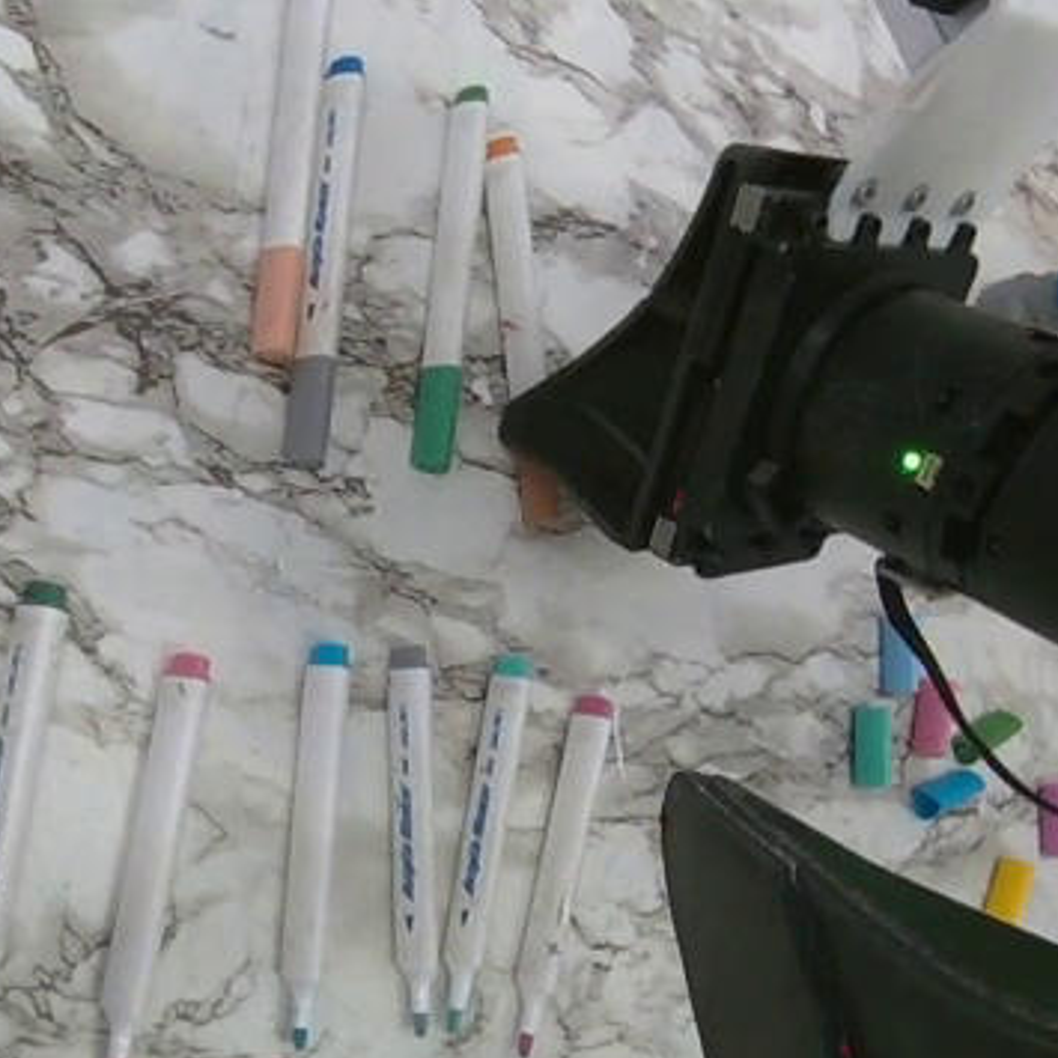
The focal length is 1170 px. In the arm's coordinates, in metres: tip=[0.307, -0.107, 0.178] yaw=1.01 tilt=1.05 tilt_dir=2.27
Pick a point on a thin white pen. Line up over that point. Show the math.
Thin white pen: at (19, 743)
Where the gripper would land: (35, 789)
Gap right in the image ≈ -0.005 m
Gap up in the image ≈ 0.012 m
Image right, in the arm's axes = (cos(yaw), sin(yaw)) = (cos(1.01), sin(1.01)) = (0.532, 0.847)
Image up, in the arm's axes = (-sin(yaw), cos(yaw)) = (-0.847, 0.532)
Move = gap right × image right + gap up × image up = -0.005 × (0.532, 0.847) + 0.012 × (-0.847, 0.532) = (-0.013, 0.002) m
Goal = tip + move = (0.307, -0.107) + (-0.013, 0.002) = (0.294, -0.105) m
Distance to move = √((-0.013)² + 0.002²) = 0.013 m
Already lined up (within 0.02 m)? 0.013 < 0.02, so yes
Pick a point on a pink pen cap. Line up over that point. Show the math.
Pink pen cap: at (934, 728)
Where the gripper would land: (35, 789)
Gap right in the image ≈ 0.341 m
Gap up in the image ≈ 0.021 m
Image right, in the arm's axes = (cos(yaw), sin(yaw)) = (cos(1.01), sin(1.01)) = (0.532, 0.847)
Image up, in the arm's axes = (-sin(yaw), cos(yaw)) = (-0.847, 0.532)
Move = gap right × image right + gap up × image up = 0.341 × (0.532, 0.847) + 0.021 × (-0.847, 0.532) = (0.164, 0.300) m
Goal = tip + move = (0.307, -0.107) + (0.164, 0.300) = (0.471, 0.193) m
Distance to move = √(0.164² + 0.300²) = 0.342 m
Already lined up (within 0.02 m)? 0.342 ≥ 0.02, so no
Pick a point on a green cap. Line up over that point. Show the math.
Green cap: at (436, 409)
Where the gripper would land: (35, 789)
Gap right in the image ≈ 0.112 m
Gap up in the image ≈ 0.112 m
Image right, in the arm's axes = (cos(yaw), sin(yaw)) = (cos(1.01), sin(1.01)) = (0.532, 0.847)
Image up, in the arm's axes = (-sin(yaw), cos(yaw)) = (-0.847, 0.532)
Move = gap right × image right + gap up × image up = 0.112 × (0.532, 0.847) + 0.112 × (-0.847, 0.532) = (-0.035, 0.154) m
Goal = tip + move = (0.307, -0.107) + (-0.035, 0.154) = (0.272, 0.047) m
Distance to move = √((-0.035)² + 0.154²) = 0.158 m
Already lined up (within 0.02 m)? 0.158 ≥ 0.02, so no
